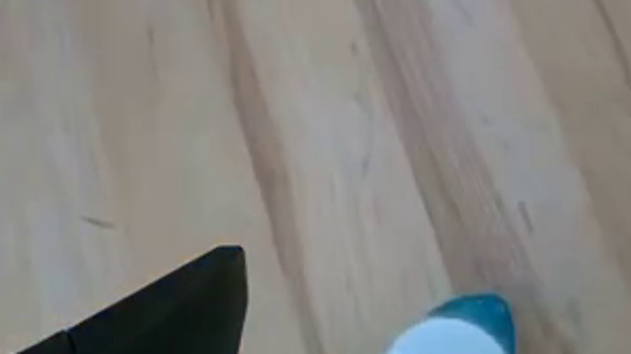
What's the range from the camera to pixel column 380, row 51? Tell me briefly.
About 219 mm.
Kindly provide the distance between pixel column 279, row 325 and pixel column 575, row 350. Tell me briefly.
Roughly 87 mm in a straight line.
Give me the range from the camera to pixel column 59, row 89. Tell me briefly.
Looks like 244 mm.
Are the camera and pixel column 139, row 264 more than 96 mm apart? Yes or no?
yes
